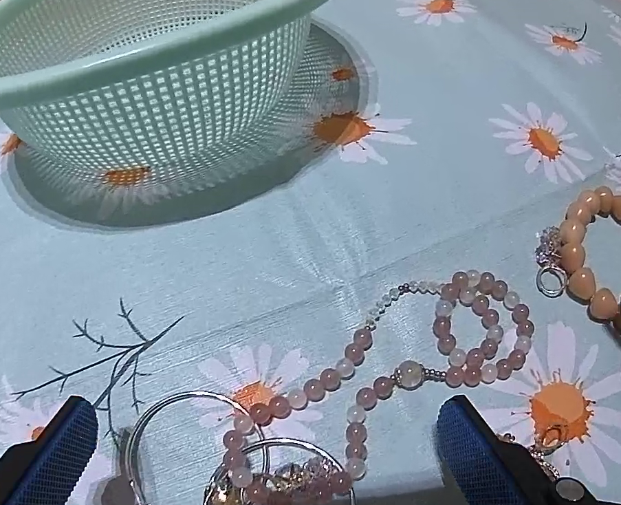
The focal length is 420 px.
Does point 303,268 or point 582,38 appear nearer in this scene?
point 303,268

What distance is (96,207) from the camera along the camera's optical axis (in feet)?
0.565

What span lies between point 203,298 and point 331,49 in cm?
17.9

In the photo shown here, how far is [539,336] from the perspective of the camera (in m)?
0.133

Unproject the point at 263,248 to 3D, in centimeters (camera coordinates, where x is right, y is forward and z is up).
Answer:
(-1.7, 15.7, 0.2)

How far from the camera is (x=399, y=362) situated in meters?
0.131

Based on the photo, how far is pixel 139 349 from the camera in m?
0.135

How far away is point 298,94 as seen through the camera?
21.6 cm

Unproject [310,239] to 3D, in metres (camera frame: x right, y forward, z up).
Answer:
(0.000, 0.159, 0.005)

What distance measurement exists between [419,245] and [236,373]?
81 millimetres

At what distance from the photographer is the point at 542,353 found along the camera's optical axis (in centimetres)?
12.9

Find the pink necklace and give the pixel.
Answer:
[403, 378]

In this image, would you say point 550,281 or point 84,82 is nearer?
point 84,82

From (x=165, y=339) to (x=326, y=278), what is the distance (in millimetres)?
60

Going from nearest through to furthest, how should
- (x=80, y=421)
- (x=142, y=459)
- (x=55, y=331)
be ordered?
(x=80, y=421)
(x=142, y=459)
(x=55, y=331)

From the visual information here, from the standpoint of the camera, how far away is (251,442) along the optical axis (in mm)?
117

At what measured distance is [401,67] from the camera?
224 mm

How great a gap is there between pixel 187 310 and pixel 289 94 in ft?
0.433
